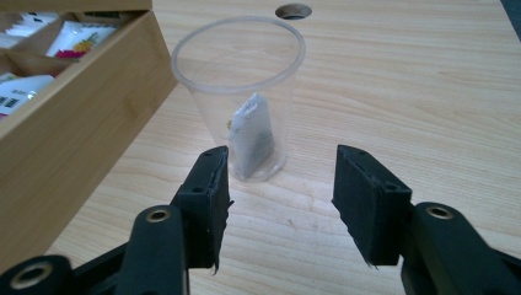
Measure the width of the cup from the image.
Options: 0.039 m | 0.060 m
0.060 m
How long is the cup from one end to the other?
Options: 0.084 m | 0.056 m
0.084 m
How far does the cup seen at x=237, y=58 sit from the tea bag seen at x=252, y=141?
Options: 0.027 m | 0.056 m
0.056 m
